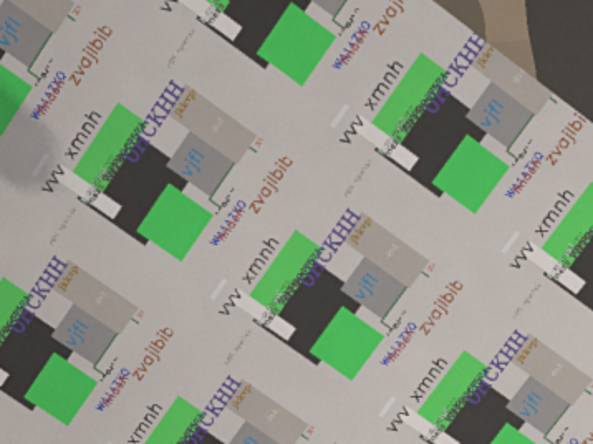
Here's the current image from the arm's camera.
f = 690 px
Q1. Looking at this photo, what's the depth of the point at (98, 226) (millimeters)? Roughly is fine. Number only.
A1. 211

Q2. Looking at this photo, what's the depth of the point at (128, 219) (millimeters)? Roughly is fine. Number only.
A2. 210

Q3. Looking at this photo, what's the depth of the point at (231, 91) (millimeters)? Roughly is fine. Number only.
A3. 206

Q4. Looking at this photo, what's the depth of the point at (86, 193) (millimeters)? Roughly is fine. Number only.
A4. 211

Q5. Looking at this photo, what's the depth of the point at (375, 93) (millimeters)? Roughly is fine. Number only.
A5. 202

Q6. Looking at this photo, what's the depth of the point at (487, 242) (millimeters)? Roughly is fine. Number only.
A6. 201

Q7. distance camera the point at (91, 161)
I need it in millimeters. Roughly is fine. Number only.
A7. 210

